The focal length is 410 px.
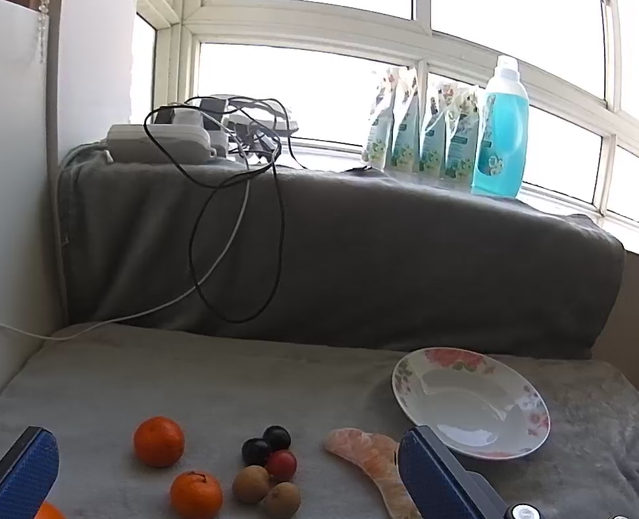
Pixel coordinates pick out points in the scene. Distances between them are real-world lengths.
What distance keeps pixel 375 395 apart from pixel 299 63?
1031 mm

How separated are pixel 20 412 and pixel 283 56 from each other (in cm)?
113.9

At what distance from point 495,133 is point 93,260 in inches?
31.74

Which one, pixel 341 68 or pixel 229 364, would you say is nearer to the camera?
pixel 229 364

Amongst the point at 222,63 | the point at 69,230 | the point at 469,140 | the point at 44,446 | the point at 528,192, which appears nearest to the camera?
the point at 44,446

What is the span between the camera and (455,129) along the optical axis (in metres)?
0.845

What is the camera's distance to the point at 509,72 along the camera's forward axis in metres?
0.760

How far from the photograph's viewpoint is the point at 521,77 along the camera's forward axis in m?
1.184

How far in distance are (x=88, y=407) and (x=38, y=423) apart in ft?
0.165

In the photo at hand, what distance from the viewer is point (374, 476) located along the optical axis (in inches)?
11.02

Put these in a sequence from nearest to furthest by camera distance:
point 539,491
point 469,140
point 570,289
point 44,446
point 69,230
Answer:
point 44,446
point 539,491
point 69,230
point 570,289
point 469,140

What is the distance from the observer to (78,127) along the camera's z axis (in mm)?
436

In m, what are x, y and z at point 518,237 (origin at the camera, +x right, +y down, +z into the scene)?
(0.269, -0.036, 0.497)

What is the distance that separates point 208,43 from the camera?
3.491 ft

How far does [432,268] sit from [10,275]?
476 mm

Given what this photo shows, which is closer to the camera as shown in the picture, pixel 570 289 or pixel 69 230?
pixel 69 230

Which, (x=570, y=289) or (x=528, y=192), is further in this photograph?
(x=528, y=192)

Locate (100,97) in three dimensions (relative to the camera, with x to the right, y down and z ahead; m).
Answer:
(-0.301, -0.249, 0.495)

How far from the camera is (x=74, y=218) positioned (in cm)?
39.7

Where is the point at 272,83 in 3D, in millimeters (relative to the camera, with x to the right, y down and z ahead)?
(-117, -530, 1135)

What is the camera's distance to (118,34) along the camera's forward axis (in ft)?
1.738

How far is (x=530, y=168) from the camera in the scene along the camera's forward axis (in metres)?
1.330

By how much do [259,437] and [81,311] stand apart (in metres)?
0.293
